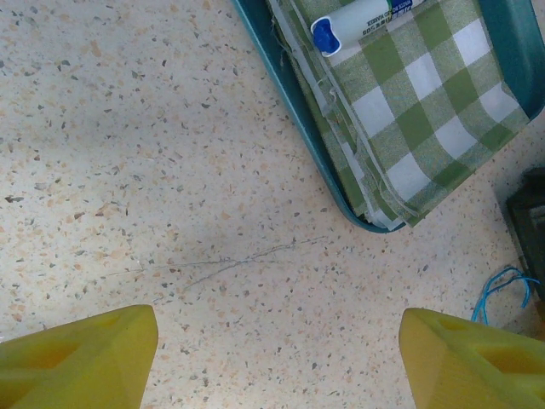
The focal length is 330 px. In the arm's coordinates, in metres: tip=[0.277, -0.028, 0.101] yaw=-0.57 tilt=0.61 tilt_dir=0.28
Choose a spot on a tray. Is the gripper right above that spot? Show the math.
Tray: pixel (512, 23)
Going straight down, the gripper lands at: (206, 264)
Gap right in the picture: about 0.235 m
Gap up in the picture: about 0.169 m
Picture right, in the arm's axes = (cos(yaw), sin(yaw)) = (cos(-0.57), sin(-0.57)) = (0.842, -0.540)
Picture up, in the arm's axes = (-sin(yaw), cos(yaw)) = (0.540, 0.842)
Move = gap right * picture right + gap up * picture up = 0.235 * (0.842, -0.540) + 0.169 * (0.540, 0.842) = (0.289, 0.015) m
Target = tip + move = (0.277, -0.028) + (0.289, 0.015) = (0.566, -0.013) m
Length of the move = sqrt(0.289^2 + 0.015^2) = 0.289 m
Lined up (within 0.02 m)? 0.289 >= 0.02, so no
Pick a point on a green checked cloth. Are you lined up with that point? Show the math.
Green checked cloth: pixel (413, 106)
Going straight down, the gripper lands at: (206, 264)
Gap right in the picture: about 0.134 m
Gap up in the picture: about 0.095 m
Picture right, in the arm's axes = (cos(yaw), sin(yaw)) = (cos(-0.57), sin(-0.57)) = (0.842, -0.540)
Picture up, in the arm's axes = (-sin(yaw), cos(yaw)) = (0.540, 0.842)
Move = gap right * picture right + gap up * picture up = 0.134 * (0.842, -0.540) + 0.095 * (0.540, 0.842) = (0.164, 0.008) m
Target = tip + move = (0.277, -0.028) + (0.164, 0.008) = (0.441, -0.020) m
Length of the move = sqrt(0.164^2 + 0.008^2) = 0.164 m
Lined up (within 0.02 m)? 0.164 >= 0.02, so no
